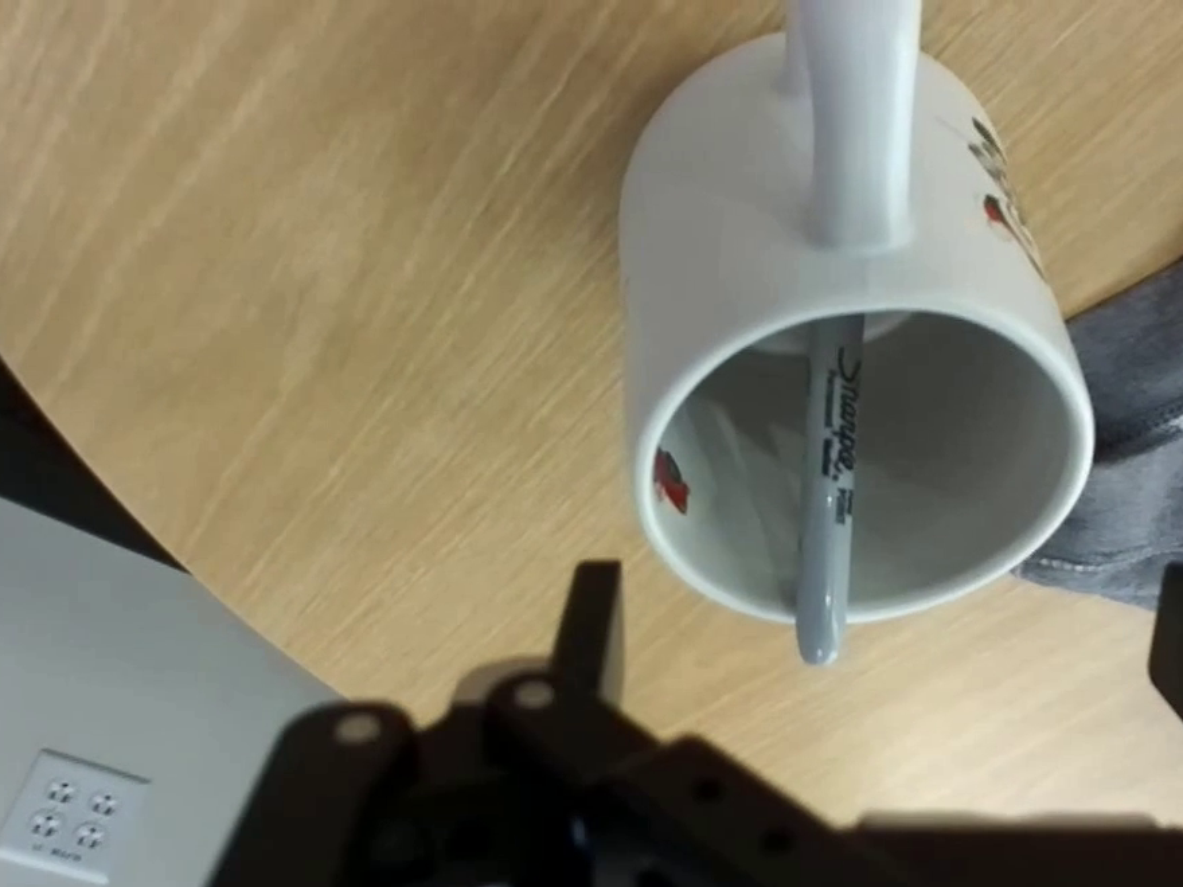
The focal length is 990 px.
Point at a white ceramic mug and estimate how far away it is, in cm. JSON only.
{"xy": [746, 256], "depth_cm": 17.1}
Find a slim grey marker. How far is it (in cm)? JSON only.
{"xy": [827, 499], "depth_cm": 20.8}
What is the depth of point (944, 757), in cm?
47.2
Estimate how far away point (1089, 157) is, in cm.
25.3
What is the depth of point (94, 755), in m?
1.19
